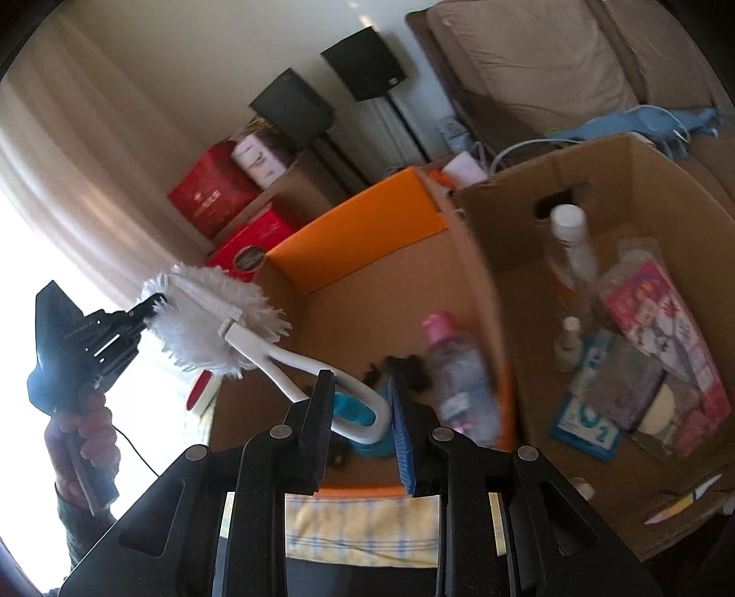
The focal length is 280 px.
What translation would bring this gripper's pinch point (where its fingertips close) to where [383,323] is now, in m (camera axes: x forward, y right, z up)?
(0.174, 0.024, 0.017)

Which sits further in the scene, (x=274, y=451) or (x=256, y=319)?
(x=256, y=319)

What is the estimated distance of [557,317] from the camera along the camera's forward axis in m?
0.256

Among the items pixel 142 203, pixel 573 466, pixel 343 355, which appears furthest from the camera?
pixel 142 203

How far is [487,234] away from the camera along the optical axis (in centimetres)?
29.7

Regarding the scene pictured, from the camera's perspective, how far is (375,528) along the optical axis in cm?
17.7

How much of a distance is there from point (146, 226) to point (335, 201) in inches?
22.12

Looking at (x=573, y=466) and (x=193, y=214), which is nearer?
(x=573, y=466)

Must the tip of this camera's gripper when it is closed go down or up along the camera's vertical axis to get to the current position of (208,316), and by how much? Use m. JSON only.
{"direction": "up", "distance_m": 0.026}

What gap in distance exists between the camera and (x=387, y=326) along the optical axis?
0.299 meters

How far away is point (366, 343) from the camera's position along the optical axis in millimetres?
301

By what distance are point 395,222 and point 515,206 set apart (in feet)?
0.472

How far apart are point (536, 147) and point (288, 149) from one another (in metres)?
0.710

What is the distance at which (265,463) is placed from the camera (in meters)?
0.060

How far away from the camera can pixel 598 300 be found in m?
0.214

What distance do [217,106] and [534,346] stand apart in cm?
119.7

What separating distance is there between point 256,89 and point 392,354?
1053mm

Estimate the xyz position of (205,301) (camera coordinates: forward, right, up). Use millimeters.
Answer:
(226, -138, 3)

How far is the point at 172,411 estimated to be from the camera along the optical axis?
0.608m

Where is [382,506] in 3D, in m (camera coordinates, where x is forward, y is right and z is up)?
(0.188, 0.018, -0.165)

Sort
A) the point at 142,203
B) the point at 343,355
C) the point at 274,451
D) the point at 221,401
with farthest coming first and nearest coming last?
the point at 142,203 → the point at 343,355 → the point at 221,401 → the point at 274,451

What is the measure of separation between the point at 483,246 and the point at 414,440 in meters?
0.289

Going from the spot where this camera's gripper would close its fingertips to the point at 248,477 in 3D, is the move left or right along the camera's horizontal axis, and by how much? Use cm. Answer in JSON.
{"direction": "left", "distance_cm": 2.7}

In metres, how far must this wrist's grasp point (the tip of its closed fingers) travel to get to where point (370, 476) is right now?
0.137

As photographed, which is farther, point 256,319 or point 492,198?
point 492,198

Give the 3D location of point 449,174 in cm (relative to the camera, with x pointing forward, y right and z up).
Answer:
(66.7, 23.8, 34.5)

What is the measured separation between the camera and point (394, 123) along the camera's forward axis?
865 mm
